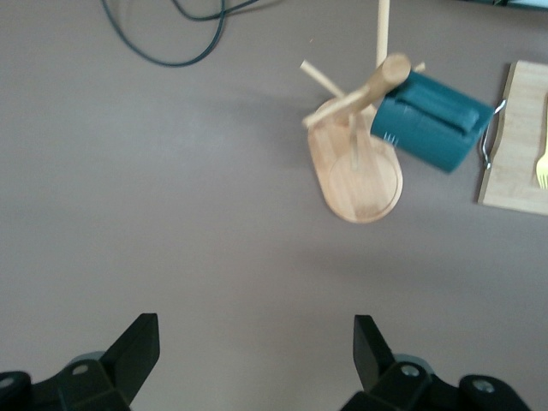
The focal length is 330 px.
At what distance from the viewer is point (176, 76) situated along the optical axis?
56.4 centimetres

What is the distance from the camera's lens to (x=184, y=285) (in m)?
0.606

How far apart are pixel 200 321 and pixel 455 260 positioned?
18.80 inches

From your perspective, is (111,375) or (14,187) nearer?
(111,375)

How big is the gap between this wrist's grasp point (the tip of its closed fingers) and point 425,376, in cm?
8.5

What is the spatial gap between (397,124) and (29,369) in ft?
2.528

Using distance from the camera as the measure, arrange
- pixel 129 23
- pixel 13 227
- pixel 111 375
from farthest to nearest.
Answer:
pixel 13 227 > pixel 129 23 > pixel 111 375

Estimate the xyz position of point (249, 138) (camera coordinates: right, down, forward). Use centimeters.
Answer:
(-4.7, -12.2, 57.4)

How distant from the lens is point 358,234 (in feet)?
1.937

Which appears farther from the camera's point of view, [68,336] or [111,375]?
[68,336]

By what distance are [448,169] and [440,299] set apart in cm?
35.3

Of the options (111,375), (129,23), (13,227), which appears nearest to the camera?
(111,375)

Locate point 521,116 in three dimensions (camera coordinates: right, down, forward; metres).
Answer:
(0.407, -0.153, 0.546)

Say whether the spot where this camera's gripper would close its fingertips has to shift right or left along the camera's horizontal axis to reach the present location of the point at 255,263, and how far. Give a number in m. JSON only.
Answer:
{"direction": "left", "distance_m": 0.028}

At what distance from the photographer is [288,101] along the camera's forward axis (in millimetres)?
566

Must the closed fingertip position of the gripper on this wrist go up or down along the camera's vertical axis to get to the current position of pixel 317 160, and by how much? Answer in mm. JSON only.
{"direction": "up", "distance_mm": 146}

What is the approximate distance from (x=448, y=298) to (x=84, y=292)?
669 millimetres

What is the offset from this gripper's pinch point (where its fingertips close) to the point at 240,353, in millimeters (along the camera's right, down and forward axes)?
(-58, 208, 455)

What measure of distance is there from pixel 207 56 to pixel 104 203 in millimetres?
316

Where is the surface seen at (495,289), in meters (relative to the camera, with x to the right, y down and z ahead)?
(0.397, 0.147, 0.598)

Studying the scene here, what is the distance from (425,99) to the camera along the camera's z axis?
0.306 meters

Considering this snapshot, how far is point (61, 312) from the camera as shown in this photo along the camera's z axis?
0.615 m

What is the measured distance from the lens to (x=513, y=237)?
58.6 cm

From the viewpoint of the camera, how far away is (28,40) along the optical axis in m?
0.560

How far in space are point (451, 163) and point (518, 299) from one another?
0.431m

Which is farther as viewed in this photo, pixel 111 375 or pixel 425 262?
pixel 425 262

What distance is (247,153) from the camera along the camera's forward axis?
1.894 ft
